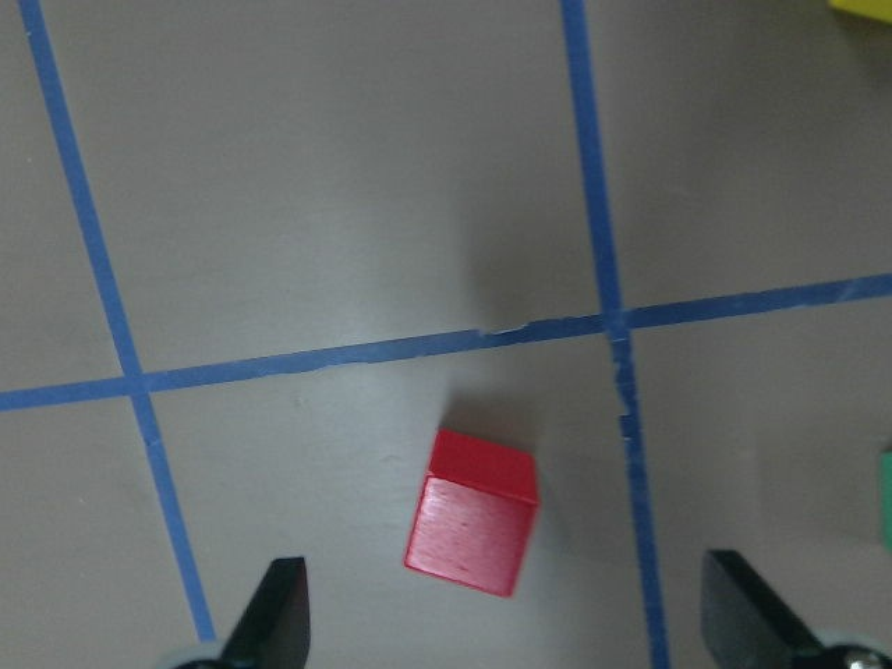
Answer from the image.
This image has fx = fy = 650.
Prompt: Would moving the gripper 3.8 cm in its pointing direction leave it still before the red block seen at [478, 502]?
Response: Yes

